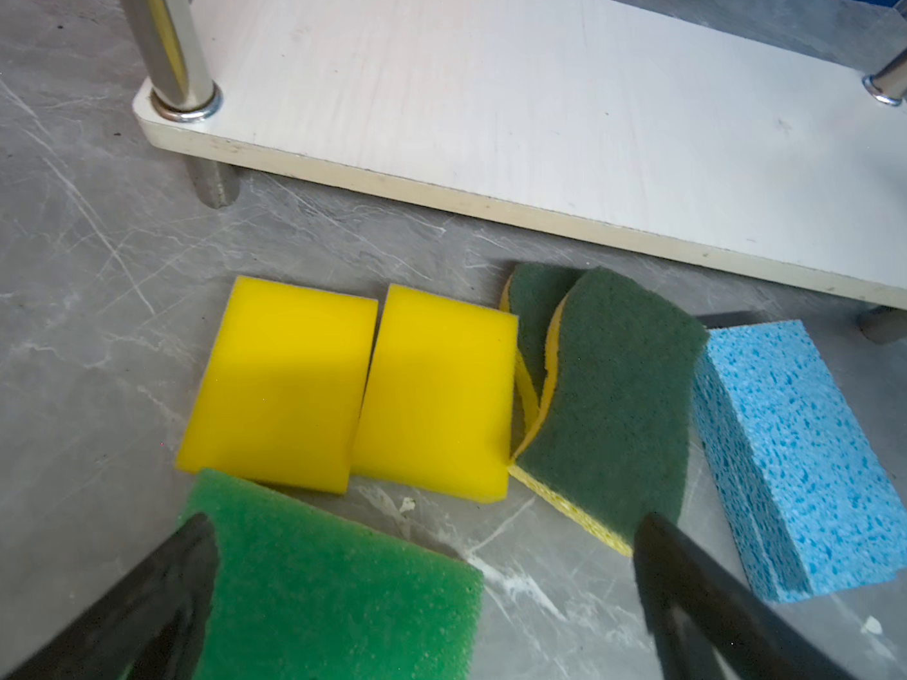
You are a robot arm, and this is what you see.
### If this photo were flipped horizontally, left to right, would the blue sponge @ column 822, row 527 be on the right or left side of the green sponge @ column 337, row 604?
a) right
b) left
b) left

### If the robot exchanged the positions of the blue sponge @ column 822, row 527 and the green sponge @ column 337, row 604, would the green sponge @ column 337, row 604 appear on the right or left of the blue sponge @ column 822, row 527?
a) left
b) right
b) right

